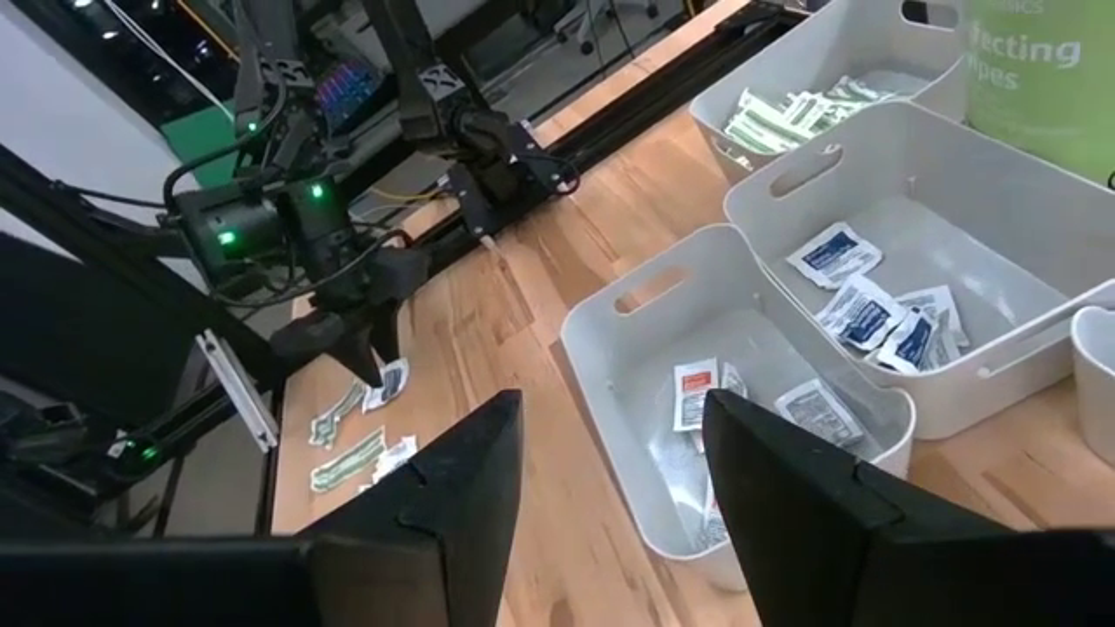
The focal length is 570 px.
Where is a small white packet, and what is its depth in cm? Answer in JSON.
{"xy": [838, 255], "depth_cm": 41.0}
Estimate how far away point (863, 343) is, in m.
0.350
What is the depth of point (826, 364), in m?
0.340
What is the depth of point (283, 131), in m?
0.453
